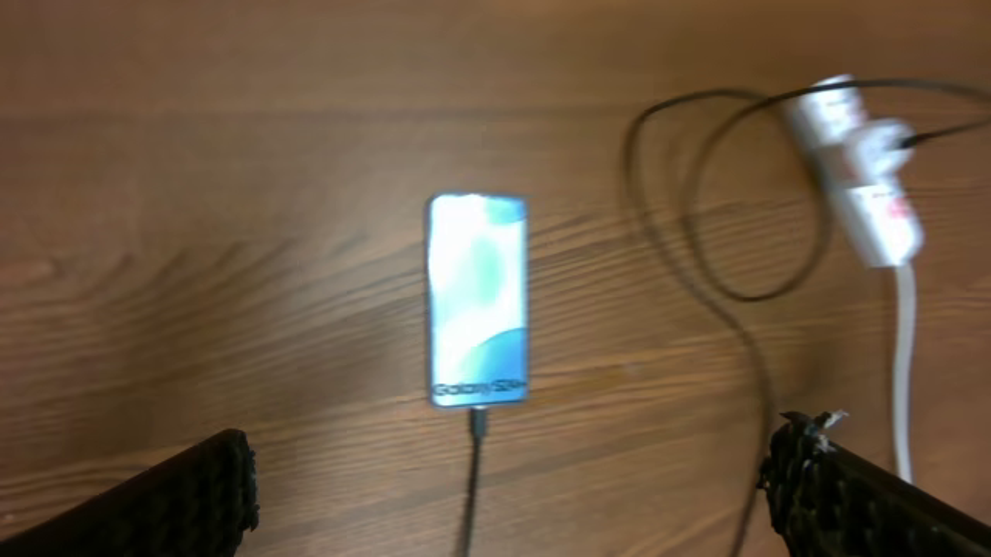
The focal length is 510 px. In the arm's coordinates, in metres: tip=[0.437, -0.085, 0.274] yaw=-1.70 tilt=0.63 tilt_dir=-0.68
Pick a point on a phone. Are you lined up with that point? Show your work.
Phone: at (476, 222)
Going straight down, the gripper lands at: (353, 350)
Error right in the image ≈ 0.085 m
Error up in the image ≈ 0.096 m
Image right, in the arm's axes = (cos(yaw), sin(yaw)) = (cos(-1.70), sin(-1.70)) = (-0.129, -0.992)
Image up, in the arm's axes = (-sin(yaw), cos(yaw)) = (0.992, -0.129)
Move = error right · image right + error up · image up = 0.085 · (-0.129, -0.992) + 0.096 · (0.992, -0.129) = (0.084, -0.097) m
Target = tip + move = (0.437, -0.085) + (0.084, -0.097) = (0.521, -0.182) m
Length of the move = √(0.084² + (-0.097)²) = 0.128 m
Lined up (within 0.02 m)? 0.128 ≥ 0.02, so no
